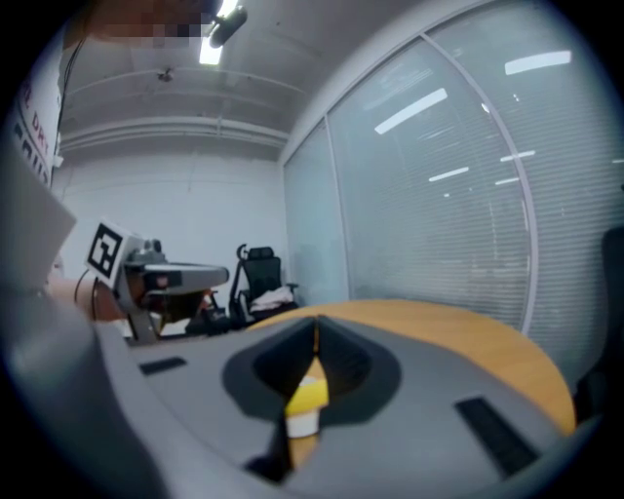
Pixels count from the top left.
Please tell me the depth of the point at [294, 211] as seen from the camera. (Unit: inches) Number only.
71
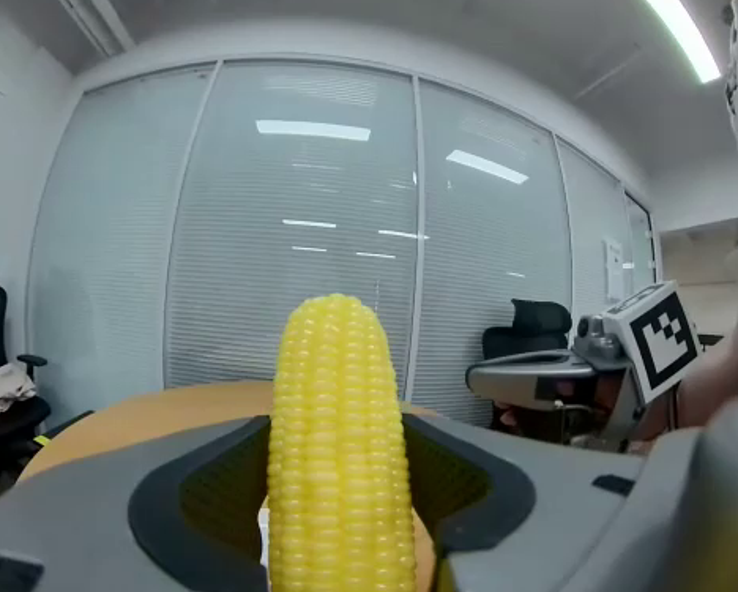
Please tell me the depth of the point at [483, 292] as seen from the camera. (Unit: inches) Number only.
43
